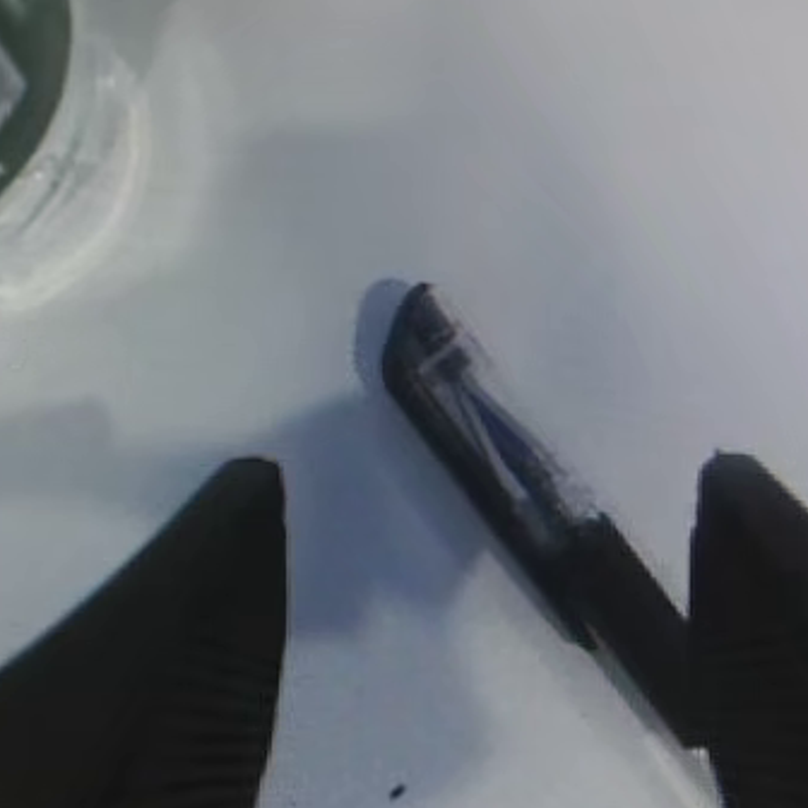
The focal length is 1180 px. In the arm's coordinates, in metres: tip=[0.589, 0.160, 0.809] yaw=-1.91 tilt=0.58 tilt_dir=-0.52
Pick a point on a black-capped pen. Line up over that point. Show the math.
Black-capped pen: at (506, 450)
Where the gripper would land: (455, 525)
Error right in the image: about 0.006 m
Error up in the image: about 0.010 m
Image right, in the arm's axes = (cos(yaw), sin(yaw)) = (cos(-1.91), sin(-1.91)) = (-0.333, -0.943)
Image up, in the arm's axes = (-sin(yaw), cos(yaw)) = (0.943, -0.333)
Move = error right * image right + error up * image up = 0.006 * (-0.333, -0.943) + 0.010 * (0.943, -0.333) = (0.007, -0.009) m
Goal = tip + move = (0.589, 0.160) + (0.007, -0.009) = (0.596, 0.151) m
Length of the move = sqrt(0.007^2 + (-0.009)^2) = 0.011 m
Already lined up (within 0.02 m)? 0.011 < 0.02, so yes
